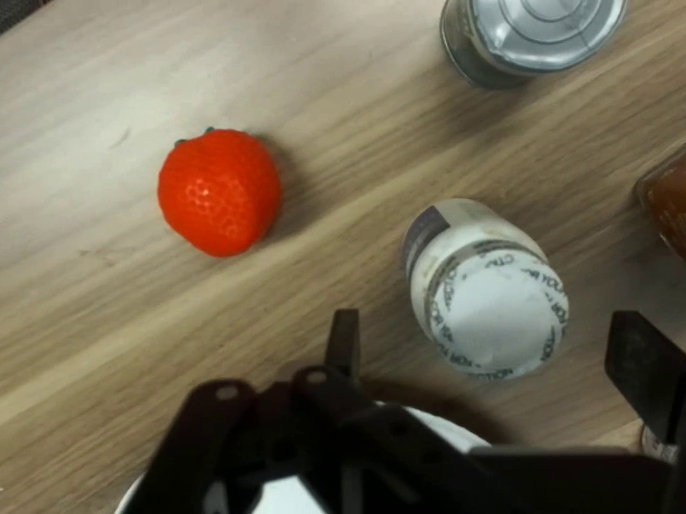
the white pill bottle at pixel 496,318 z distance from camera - 14.4 centimeters
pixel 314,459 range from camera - 11.8 centimeters
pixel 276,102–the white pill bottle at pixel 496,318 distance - 12.7 centimeters
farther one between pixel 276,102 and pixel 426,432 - pixel 276,102
